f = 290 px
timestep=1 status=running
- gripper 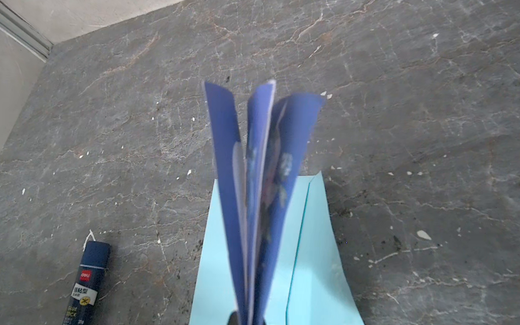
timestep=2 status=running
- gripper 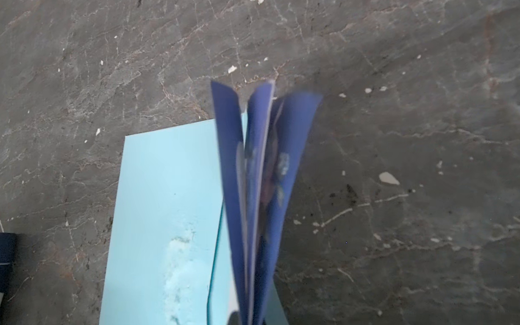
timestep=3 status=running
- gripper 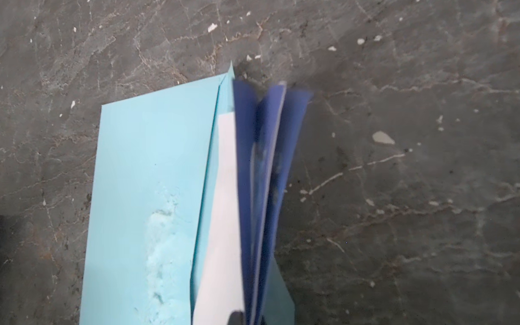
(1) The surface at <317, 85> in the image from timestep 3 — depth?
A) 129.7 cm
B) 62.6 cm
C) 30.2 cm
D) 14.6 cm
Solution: D) 14.6 cm
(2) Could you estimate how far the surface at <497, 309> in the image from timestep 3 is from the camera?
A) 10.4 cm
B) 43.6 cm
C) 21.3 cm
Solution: A) 10.4 cm
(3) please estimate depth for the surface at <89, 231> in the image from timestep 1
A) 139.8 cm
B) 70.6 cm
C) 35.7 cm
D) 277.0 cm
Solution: C) 35.7 cm
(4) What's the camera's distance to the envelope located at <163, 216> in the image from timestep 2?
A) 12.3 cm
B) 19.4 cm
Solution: B) 19.4 cm
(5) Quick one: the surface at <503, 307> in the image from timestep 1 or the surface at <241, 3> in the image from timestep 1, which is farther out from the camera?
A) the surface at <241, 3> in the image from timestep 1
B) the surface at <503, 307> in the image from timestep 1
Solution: A) the surface at <241, 3> in the image from timestep 1
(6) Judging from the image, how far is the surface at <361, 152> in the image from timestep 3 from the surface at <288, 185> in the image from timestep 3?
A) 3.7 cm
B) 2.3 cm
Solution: A) 3.7 cm
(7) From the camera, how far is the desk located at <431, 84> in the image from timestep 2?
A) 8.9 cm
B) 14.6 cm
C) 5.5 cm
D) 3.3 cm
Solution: B) 14.6 cm
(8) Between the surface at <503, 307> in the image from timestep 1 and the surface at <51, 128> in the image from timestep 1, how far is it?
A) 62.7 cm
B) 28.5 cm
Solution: A) 62.7 cm
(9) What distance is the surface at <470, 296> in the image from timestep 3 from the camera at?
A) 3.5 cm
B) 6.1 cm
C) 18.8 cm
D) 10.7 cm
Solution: D) 10.7 cm
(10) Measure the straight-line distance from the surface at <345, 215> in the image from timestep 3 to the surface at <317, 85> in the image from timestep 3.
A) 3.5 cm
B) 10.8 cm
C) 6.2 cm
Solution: C) 6.2 cm
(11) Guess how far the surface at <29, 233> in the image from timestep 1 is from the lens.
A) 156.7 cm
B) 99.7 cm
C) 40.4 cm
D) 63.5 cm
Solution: C) 40.4 cm
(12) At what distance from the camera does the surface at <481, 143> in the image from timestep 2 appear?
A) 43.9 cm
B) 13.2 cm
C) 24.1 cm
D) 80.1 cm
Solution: B) 13.2 cm
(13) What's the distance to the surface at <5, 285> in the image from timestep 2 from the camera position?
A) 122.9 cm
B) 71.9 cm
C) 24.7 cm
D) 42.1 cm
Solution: C) 24.7 cm
